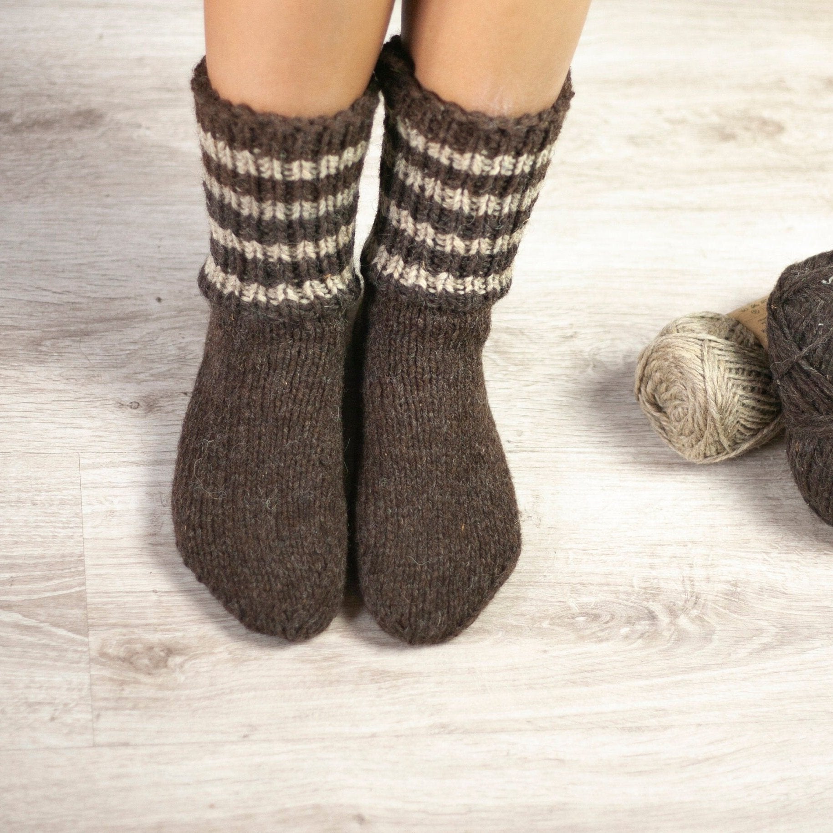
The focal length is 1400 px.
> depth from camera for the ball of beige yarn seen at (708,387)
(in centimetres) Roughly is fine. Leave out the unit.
82
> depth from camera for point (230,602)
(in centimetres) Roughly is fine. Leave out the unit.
75
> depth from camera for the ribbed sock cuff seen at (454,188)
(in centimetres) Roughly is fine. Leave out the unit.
71
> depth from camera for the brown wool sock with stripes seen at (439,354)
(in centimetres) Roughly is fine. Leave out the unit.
78
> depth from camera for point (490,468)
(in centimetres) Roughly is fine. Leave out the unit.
80
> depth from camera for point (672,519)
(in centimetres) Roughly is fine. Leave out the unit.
84
